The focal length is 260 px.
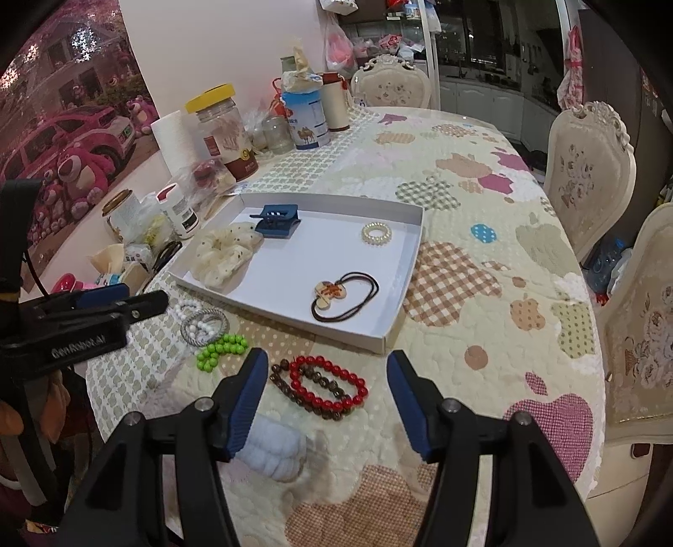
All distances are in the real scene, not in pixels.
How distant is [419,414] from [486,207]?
1.327 feet

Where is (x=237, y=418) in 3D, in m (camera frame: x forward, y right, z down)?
(0.076, -0.029, 0.044)

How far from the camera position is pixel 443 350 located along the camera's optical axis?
0.23 m

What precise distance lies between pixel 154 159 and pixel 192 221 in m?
0.24

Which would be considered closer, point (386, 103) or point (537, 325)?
point (537, 325)

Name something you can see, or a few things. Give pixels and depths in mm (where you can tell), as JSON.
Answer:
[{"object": "white scrunchie", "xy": [274, 450], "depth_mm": 166}, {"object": "white tray", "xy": [401, 290]}, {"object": "brown bead bracelet", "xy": [295, 391]}, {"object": "patchwork cloth", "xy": [484, 253], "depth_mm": 294}]

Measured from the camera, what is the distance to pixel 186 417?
0.07 meters

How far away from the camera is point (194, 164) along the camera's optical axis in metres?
0.49

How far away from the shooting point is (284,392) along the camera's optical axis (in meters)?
0.23

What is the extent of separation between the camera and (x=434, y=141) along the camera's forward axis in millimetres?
551

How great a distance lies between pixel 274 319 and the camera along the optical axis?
277 millimetres

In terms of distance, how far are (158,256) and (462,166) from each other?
655 millimetres

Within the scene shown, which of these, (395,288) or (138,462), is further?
(395,288)

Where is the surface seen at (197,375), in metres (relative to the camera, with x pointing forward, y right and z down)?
(0.263, -0.148, 0.102)

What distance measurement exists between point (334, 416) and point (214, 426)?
163 mm

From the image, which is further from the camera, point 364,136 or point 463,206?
point 364,136

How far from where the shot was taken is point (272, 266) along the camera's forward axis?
34.5 centimetres

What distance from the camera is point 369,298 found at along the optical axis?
28.1cm
